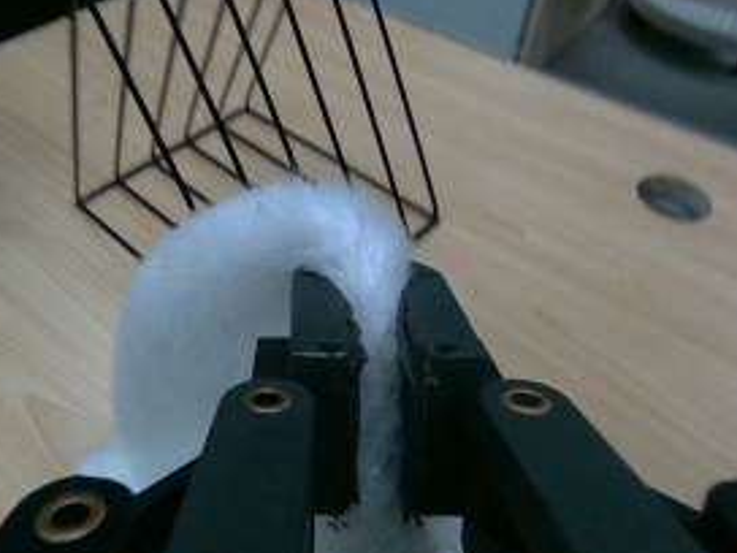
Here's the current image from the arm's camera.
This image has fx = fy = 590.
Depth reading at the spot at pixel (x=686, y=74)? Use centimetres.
166.0cm.
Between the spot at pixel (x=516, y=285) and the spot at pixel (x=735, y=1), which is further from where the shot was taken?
The spot at pixel (x=735, y=1).
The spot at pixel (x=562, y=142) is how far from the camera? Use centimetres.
46.6cm.
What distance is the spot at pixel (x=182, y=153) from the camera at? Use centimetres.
43.0cm.
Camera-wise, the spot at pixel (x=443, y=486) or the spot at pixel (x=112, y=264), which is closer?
The spot at pixel (x=443, y=486).
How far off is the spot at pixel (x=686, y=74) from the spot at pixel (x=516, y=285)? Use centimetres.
160.0cm.
